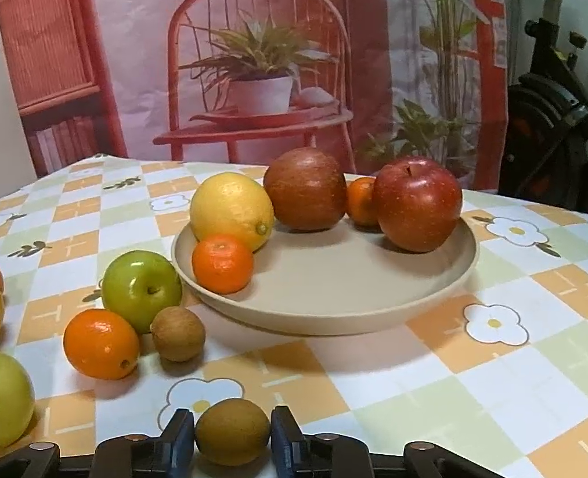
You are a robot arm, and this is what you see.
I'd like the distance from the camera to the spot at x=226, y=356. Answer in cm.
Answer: The range from the camera to the spot at x=226, y=356 is 21.1 centimetres.
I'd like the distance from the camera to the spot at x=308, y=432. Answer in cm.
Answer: The range from the camera to the spot at x=308, y=432 is 16.6 centimetres.
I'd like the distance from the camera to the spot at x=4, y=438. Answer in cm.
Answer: The range from the camera to the spot at x=4, y=438 is 14.2 centimetres.
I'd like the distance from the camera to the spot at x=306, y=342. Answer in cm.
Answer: The range from the camera to the spot at x=306, y=342 is 21.8 centimetres.
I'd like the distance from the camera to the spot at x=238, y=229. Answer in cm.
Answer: The range from the camera to the spot at x=238, y=229 is 26.8 centimetres.
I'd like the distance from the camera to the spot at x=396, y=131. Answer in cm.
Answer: The range from the camera to the spot at x=396, y=131 is 107.5 centimetres.
